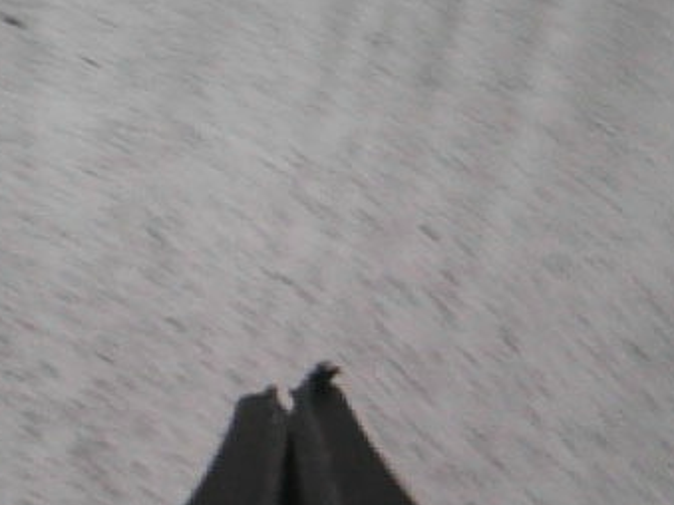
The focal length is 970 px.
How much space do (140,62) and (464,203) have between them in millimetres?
117

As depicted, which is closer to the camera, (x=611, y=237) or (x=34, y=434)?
(x=34, y=434)

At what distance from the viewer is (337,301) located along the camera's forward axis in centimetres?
22.6

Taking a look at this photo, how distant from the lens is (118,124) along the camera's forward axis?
0.276 meters

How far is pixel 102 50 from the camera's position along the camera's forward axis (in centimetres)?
31.1

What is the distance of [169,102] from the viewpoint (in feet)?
0.948

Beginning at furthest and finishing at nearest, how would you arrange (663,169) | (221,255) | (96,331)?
(663,169)
(221,255)
(96,331)

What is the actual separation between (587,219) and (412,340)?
0.076 m

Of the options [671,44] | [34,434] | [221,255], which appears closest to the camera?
[34,434]

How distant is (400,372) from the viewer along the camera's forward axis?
0.210 m

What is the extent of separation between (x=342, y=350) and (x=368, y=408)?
17 mm

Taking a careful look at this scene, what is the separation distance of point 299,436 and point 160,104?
204 millimetres

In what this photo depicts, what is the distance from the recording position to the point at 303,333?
21.6 cm

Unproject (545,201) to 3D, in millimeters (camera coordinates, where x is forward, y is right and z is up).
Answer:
(271, 58, 14)

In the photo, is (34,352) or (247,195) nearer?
(34,352)

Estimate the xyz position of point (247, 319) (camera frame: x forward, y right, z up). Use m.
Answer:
(0.217, -0.020, -0.015)

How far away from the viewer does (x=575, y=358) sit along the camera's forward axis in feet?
0.724

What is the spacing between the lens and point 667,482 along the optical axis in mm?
196

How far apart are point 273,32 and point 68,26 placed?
0.070m

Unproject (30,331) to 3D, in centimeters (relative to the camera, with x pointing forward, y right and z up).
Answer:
(20.5, -6.5, -1.7)

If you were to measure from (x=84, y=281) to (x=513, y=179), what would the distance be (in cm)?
12.5

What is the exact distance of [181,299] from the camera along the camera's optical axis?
219mm

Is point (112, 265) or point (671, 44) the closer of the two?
point (112, 265)
